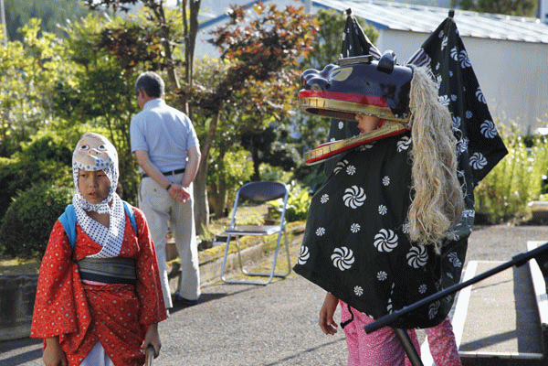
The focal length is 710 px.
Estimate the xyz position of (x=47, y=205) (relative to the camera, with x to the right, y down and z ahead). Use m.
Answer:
(-2.00, 0.20, 6.25)

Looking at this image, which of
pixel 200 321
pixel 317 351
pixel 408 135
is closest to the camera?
pixel 408 135

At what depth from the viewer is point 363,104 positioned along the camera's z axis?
2.66 metres

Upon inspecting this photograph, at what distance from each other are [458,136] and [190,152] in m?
3.59

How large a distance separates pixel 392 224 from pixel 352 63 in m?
0.64

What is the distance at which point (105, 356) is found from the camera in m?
3.06

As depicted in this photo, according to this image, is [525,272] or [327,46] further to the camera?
[327,46]

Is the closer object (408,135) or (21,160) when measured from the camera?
(408,135)

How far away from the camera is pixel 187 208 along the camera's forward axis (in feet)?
20.6

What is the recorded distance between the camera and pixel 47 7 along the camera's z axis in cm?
1953

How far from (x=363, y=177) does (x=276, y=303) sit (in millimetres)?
3823

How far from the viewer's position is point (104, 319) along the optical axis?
3045 mm

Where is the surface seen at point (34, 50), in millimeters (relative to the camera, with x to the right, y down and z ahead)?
(-3937, -2167, 11641)

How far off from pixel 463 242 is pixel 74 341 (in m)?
1.65

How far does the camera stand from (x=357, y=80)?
2664 mm

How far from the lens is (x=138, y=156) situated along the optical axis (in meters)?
6.07

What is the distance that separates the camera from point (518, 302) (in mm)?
5477

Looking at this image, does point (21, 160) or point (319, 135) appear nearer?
point (21, 160)

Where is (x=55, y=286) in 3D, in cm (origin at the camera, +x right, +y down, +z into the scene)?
(-92, 44, 297)

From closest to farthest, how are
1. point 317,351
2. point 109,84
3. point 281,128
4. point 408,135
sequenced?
point 408,135 → point 317,351 → point 109,84 → point 281,128

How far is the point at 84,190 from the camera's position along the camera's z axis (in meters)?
3.11

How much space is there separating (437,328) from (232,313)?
328 cm

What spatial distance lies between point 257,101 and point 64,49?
4.95 metres
